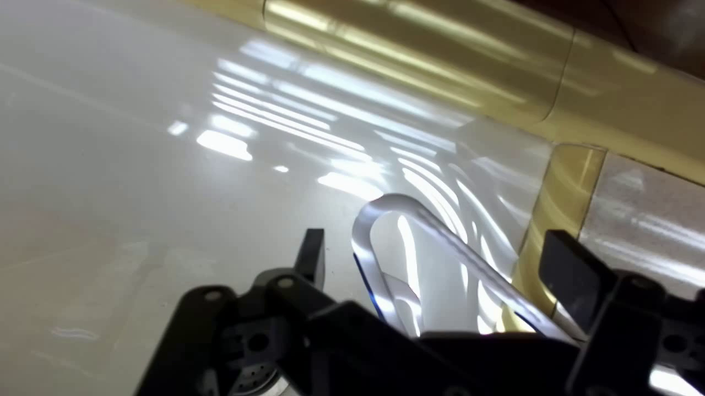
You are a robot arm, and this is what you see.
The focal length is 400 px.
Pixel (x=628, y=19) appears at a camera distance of 112.4 cm.
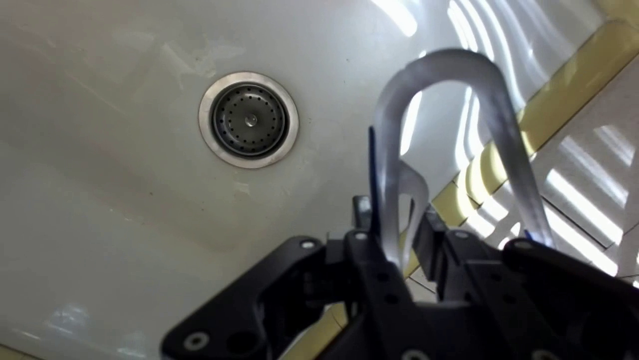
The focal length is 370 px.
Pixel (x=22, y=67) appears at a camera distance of 37.6 cm.
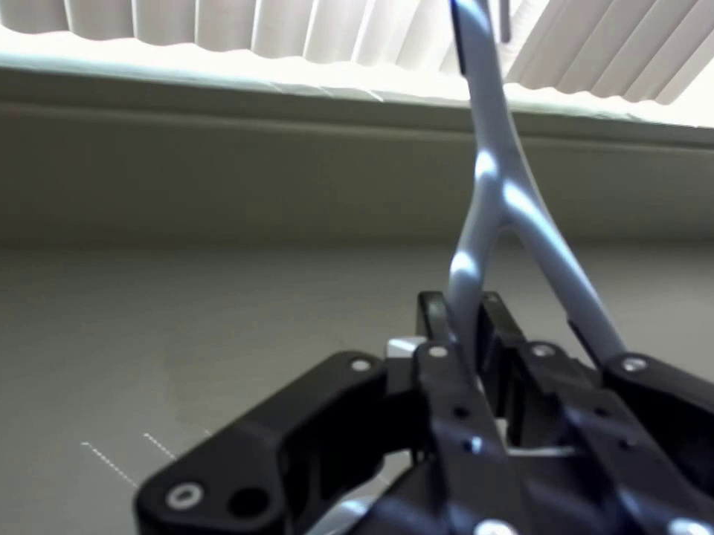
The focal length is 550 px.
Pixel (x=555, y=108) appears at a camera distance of 27.2 cm.
